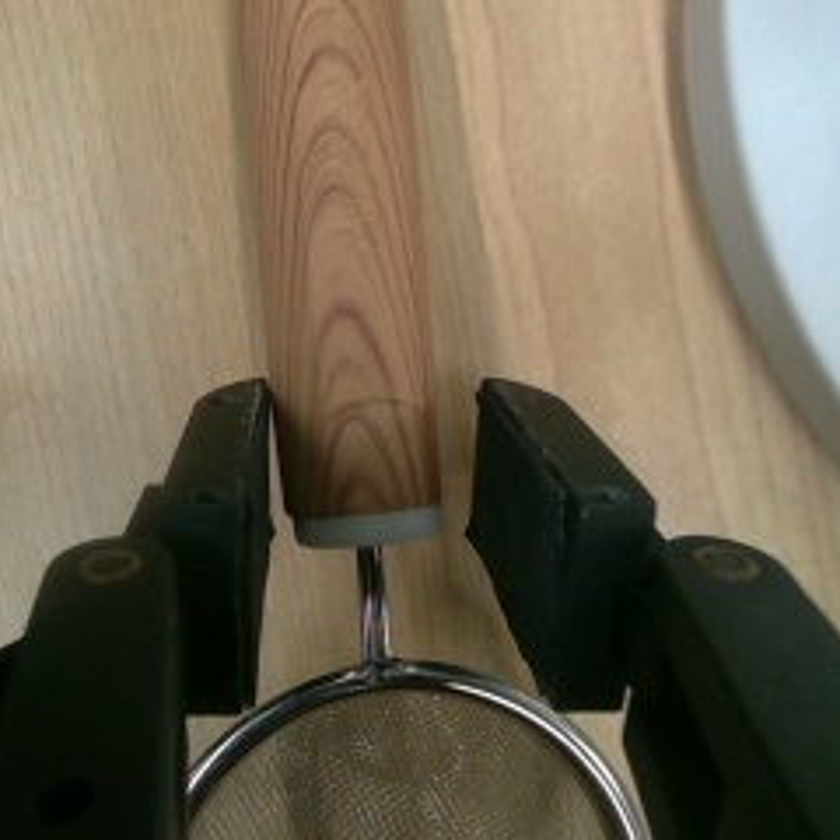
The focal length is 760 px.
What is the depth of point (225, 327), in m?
0.12
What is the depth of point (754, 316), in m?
0.11
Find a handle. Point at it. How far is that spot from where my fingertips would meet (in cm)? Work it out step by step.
Where the fingertips would meet: pixel (390, 464), depth ~ 11.2 cm
Handle: pixel (330, 75), depth ~ 8.2 cm
Ahead = object depth - fingertip depth = 8.2 - 11.2 = -3.0 cm
Right of the fingertips ~ -0.9 cm
Down from the fingertips ~ -4.4 cm
Distance = sqrt(ahead**2 + right**2 + down**2) = sqrt((-3.0)**2 + (-0.9)**2 + (-4.4)**2) = 5.4 cm
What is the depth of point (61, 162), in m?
0.12
